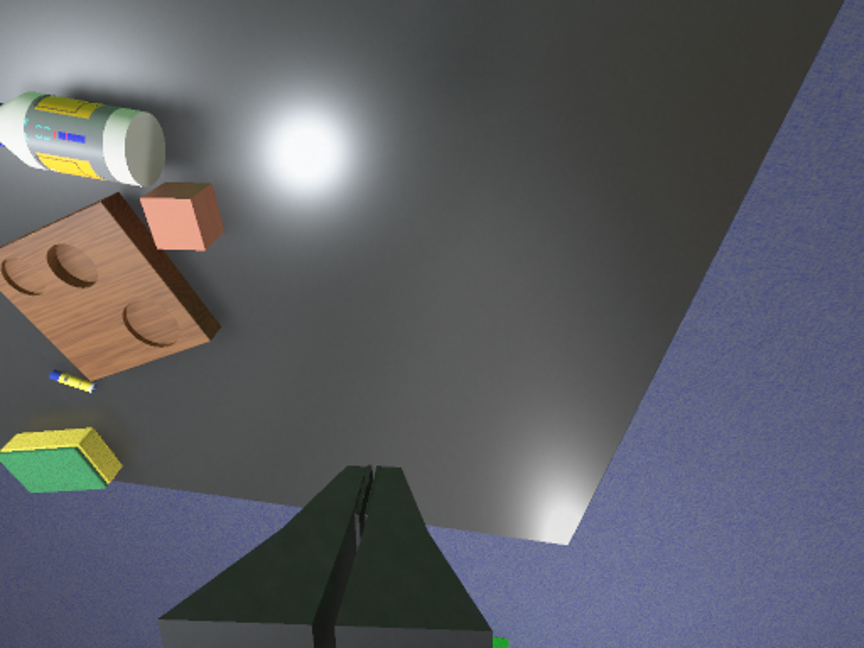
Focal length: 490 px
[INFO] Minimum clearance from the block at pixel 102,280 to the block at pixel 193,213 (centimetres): 3
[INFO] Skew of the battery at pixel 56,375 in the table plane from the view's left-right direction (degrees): 24
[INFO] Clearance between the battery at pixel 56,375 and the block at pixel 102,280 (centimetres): 3
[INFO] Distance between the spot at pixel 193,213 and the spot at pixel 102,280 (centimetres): 13
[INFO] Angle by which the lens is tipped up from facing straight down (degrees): 34
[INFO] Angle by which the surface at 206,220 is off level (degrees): 89
